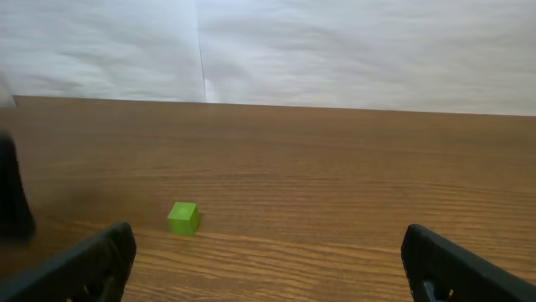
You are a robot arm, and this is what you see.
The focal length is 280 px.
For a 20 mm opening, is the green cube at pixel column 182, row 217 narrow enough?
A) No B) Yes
A
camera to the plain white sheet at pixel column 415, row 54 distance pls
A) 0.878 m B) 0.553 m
B
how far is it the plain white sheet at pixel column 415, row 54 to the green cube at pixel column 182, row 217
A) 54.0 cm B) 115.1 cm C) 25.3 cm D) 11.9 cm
A
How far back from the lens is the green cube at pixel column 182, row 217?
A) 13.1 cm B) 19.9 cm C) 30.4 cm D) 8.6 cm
C
